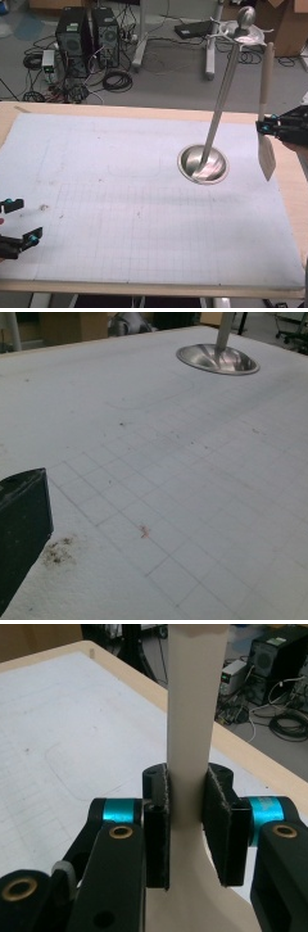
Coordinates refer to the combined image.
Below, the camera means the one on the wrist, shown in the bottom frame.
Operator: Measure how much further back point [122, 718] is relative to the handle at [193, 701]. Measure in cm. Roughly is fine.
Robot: That's about 44 cm.
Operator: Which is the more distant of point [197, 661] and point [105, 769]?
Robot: That would be point [105, 769].
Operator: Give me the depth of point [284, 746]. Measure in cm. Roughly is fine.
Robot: 146 cm, roughly.
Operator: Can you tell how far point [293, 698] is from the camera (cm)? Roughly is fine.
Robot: Around 161 cm.
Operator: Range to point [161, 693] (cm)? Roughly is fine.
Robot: It's about 60 cm away.
